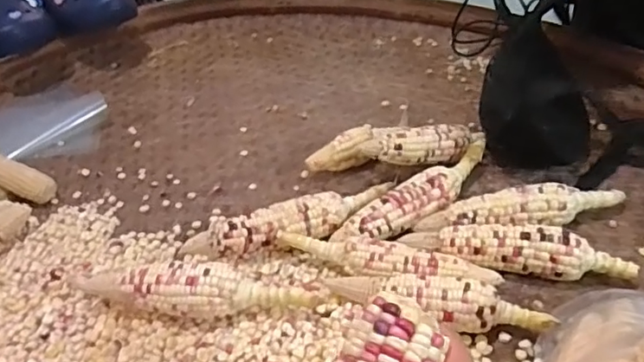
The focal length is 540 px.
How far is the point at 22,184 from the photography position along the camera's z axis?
700 millimetres

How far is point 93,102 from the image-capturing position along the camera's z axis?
2.854 ft

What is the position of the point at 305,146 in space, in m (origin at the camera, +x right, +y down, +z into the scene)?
(-0.023, -0.049, 0.782)

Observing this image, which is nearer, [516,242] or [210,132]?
[516,242]

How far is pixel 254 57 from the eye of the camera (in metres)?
1.050

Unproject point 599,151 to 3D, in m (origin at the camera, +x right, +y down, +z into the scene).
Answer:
(0.369, -0.039, 0.725)

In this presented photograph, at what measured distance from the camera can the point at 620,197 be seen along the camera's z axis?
621mm

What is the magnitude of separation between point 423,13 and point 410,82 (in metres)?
0.178

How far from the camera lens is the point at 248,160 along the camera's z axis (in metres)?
0.754

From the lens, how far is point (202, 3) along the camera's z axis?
115.5cm

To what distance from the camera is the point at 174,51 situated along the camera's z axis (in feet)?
3.497

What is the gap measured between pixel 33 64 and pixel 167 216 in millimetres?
508

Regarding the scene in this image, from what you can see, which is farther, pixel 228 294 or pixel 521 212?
pixel 521 212

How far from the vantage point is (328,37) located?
1092 mm

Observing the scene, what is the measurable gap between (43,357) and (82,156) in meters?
0.392

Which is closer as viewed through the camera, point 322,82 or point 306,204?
point 306,204

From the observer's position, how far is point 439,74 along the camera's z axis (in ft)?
3.141

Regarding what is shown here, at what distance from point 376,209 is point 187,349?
0.790 feet

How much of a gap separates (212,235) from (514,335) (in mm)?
308

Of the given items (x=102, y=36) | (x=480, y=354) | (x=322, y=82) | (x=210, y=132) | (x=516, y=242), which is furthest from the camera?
(x=102, y=36)

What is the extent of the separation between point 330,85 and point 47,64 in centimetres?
51.6

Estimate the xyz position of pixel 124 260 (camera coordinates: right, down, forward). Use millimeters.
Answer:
(-219, 88, 604)

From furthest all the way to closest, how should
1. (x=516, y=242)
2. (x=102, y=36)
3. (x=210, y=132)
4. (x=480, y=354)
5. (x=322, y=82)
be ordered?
1. (x=102, y=36)
2. (x=322, y=82)
3. (x=210, y=132)
4. (x=516, y=242)
5. (x=480, y=354)
